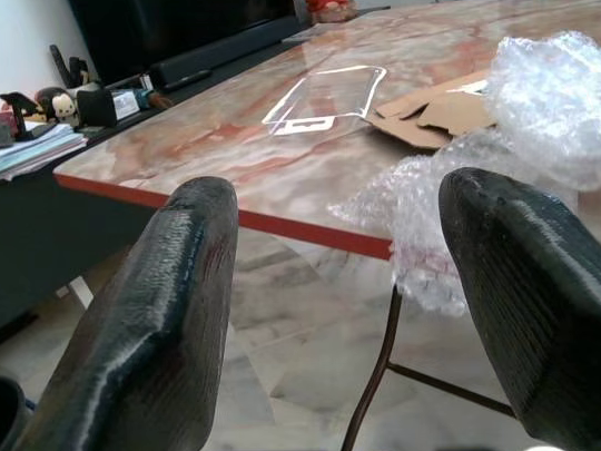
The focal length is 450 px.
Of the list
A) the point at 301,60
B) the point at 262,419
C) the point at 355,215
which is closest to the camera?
the point at 355,215

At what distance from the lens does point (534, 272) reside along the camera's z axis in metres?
0.062

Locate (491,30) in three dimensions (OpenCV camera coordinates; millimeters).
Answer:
(293, -299, 686)

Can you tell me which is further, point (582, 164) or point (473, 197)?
point (582, 164)

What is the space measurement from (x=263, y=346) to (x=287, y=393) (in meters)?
0.171

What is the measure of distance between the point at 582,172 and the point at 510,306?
0.155 metres

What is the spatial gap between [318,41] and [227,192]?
2.990 feet

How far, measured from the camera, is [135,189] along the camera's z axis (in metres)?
0.472

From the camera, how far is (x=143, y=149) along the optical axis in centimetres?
58.9

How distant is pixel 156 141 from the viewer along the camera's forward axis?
0.603 metres

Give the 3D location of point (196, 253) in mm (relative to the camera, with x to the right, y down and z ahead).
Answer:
(-15, 4, 64)

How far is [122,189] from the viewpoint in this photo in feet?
1.603

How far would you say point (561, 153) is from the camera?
0.621ft

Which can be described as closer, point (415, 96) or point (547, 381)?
point (547, 381)

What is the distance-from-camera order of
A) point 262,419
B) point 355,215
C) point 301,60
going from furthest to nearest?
point 262,419, point 301,60, point 355,215

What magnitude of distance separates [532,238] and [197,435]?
0.191 ft

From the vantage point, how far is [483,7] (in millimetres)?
854

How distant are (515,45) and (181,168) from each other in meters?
0.356

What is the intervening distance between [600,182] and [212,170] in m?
0.346

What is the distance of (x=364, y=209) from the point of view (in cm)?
28.7

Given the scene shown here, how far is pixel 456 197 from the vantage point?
8.7cm

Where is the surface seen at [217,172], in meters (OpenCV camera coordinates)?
(-0.083, -0.053, 0.450)

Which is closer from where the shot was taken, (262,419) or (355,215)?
(355,215)
